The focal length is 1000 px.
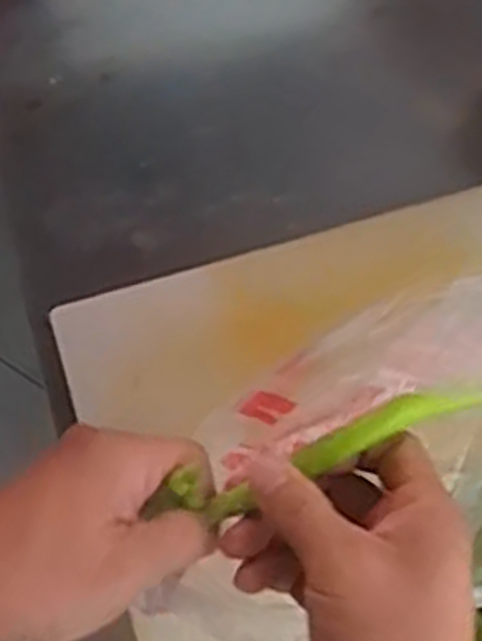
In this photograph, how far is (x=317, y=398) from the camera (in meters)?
0.45

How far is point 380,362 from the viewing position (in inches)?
17.26

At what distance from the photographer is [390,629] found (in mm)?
381

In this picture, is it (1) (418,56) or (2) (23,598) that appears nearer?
(2) (23,598)

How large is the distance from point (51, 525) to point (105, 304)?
0.702ft

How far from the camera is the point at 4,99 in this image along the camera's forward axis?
0.61 metres

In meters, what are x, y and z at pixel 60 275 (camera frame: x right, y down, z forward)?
(-0.107, -0.027, 0.587)

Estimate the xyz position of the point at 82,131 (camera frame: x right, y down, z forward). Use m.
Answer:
(-0.099, -0.119, 0.610)

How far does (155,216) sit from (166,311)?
0.197 ft

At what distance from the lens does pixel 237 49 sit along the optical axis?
1.993ft

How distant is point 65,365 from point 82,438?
0.585 ft

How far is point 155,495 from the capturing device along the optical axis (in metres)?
0.41

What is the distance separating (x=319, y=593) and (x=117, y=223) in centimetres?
27.9

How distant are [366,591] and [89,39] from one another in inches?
15.14

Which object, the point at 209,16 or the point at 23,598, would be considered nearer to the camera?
the point at 23,598

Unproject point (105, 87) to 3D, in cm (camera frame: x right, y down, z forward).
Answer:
(-8.5, -14.7, 61.3)

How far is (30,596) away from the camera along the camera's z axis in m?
0.38

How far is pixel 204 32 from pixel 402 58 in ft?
0.42

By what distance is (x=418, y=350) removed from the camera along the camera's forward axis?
0.43 m

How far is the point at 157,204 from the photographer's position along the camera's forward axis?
0.60 metres

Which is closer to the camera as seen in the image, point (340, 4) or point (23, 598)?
point (23, 598)
